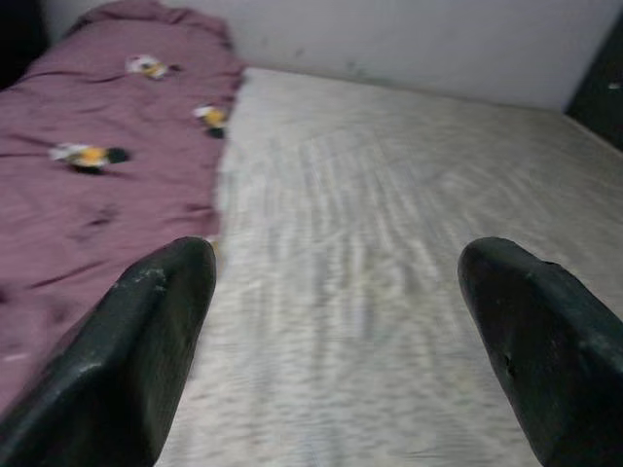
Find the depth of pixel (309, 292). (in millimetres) It's 571 millimetres away.
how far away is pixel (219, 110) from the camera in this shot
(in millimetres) Depth: 912 millimetres.
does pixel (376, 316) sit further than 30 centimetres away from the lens Yes.
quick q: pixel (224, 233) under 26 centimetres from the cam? No.
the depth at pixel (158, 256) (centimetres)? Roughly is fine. I'd say 8 centimetres.
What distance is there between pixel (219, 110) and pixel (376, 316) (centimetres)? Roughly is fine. About 62 centimetres.
